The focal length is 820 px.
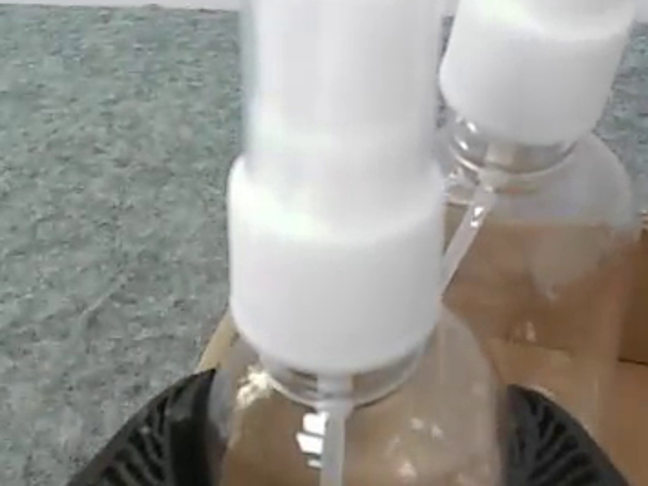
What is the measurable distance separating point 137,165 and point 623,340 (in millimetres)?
185

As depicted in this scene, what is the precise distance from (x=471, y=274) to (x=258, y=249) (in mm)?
68

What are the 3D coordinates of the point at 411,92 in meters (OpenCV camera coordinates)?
(0.007, -0.013, 0.070)

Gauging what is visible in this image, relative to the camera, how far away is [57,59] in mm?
370

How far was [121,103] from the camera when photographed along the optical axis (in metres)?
0.340

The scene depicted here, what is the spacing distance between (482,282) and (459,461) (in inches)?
1.75

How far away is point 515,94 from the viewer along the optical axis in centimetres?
11.0

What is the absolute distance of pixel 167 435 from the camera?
0.108 meters

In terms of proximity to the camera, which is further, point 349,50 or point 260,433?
point 260,433

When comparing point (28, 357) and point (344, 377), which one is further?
point (28, 357)

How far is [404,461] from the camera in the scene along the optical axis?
98 mm

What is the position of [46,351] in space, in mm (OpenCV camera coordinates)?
(-81, 32, 251)

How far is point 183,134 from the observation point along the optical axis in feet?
1.048

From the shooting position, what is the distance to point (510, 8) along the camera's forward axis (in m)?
0.105

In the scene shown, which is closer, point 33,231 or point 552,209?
point 552,209

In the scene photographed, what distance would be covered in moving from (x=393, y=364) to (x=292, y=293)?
1.7 centimetres

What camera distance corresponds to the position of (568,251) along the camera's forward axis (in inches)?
5.24

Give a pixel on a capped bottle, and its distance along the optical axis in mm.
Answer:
(404, 368), 91 mm
